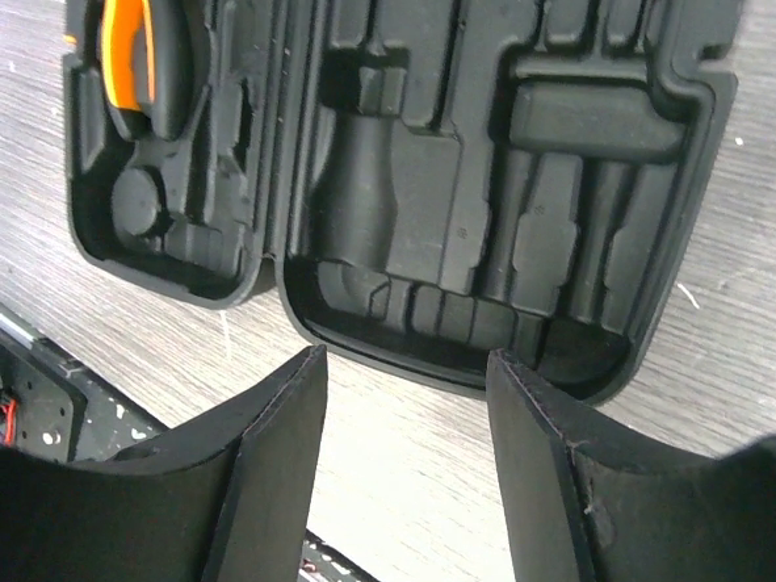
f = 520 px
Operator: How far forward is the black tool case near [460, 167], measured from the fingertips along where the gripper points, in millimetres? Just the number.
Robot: 65
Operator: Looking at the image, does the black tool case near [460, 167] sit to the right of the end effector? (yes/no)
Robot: yes
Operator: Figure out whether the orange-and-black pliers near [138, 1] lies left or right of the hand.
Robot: left
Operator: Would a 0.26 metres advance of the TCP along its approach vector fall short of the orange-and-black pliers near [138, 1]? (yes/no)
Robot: no
